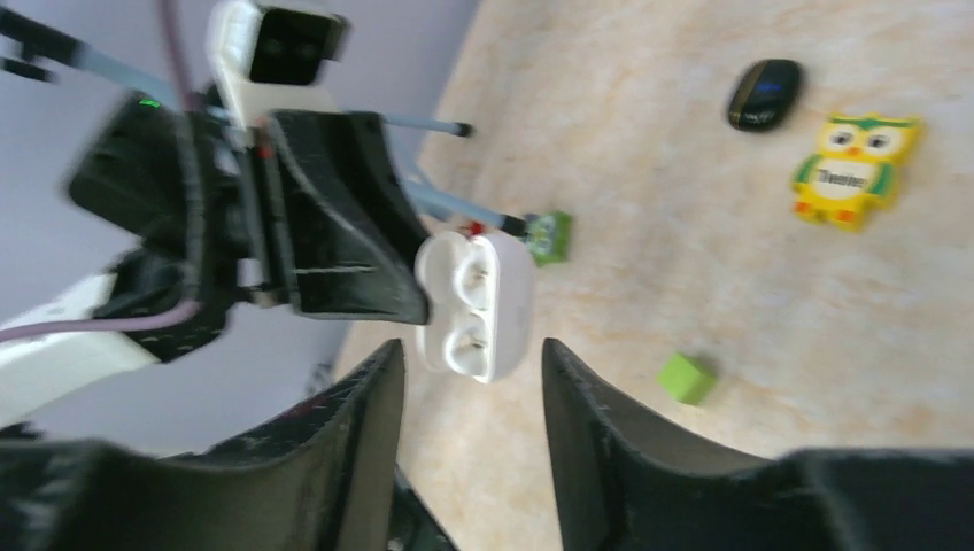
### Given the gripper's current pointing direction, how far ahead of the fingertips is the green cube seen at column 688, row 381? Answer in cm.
7.9 cm

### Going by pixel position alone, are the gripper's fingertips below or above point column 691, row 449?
above

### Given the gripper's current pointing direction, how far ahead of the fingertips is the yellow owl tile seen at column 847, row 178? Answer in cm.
15.6 cm

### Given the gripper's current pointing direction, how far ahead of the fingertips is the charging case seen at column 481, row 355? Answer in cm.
3.5 cm

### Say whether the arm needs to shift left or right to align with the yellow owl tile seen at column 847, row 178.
right

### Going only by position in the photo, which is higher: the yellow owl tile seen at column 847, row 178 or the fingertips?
the yellow owl tile seen at column 847, row 178

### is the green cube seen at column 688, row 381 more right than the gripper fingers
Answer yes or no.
yes

